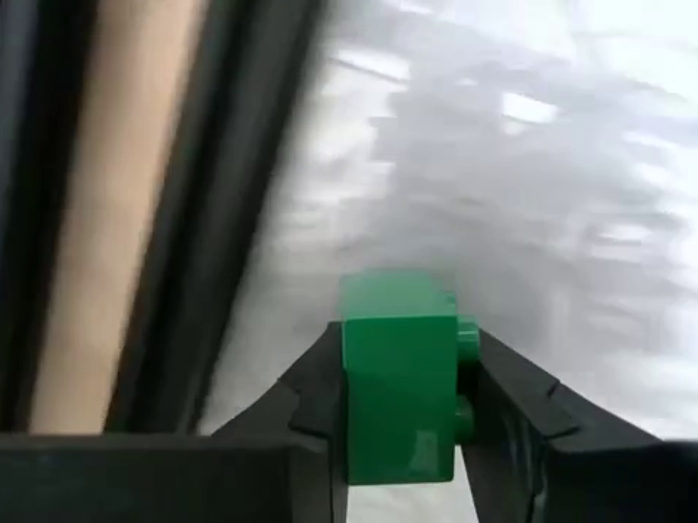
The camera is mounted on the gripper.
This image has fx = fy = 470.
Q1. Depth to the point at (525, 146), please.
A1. From the viewpoint of this photo, the point at (525, 146) is 11.1 cm away.

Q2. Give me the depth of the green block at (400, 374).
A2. The image puts the green block at (400, 374) at a depth of 8.0 cm.

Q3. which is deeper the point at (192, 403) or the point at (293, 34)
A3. In terms of distance to the camera, between the point at (192, 403) and the point at (293, 34) the larger belongs to the point at (192, 403).

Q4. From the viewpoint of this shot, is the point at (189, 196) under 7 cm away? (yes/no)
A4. No.

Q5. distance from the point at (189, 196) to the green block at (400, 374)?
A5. A string stretched from the point at (189, 196) to the green block at (400, 374) would measure 6.8 cm.

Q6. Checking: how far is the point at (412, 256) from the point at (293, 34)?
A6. The real-world distance between the point at (412, 256) and the point at (293, 34) is approximately 6.0 cm.

